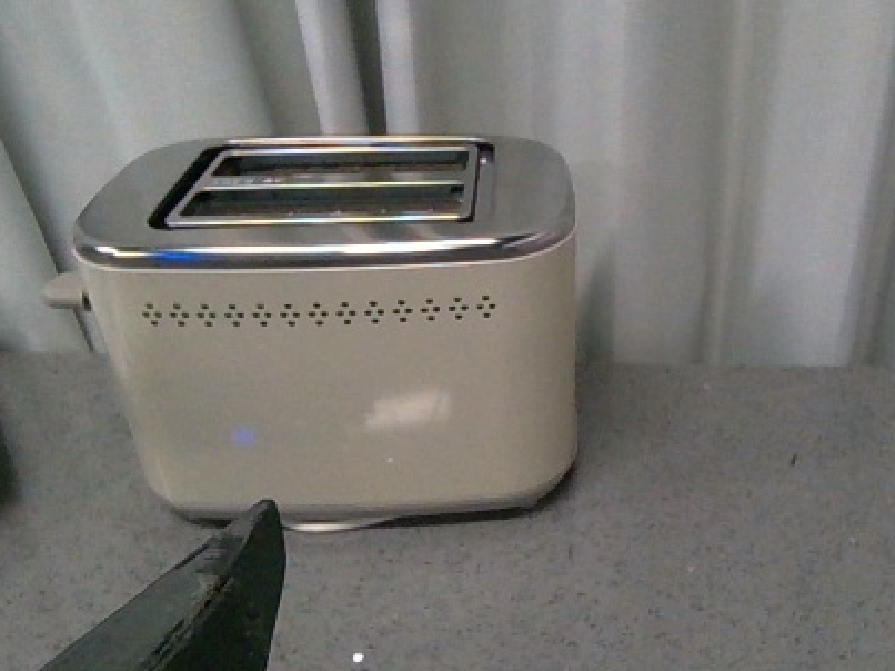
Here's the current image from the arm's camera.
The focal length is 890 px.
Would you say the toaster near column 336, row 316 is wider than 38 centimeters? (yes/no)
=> no
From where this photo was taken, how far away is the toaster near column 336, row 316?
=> about 42.0 centimeters
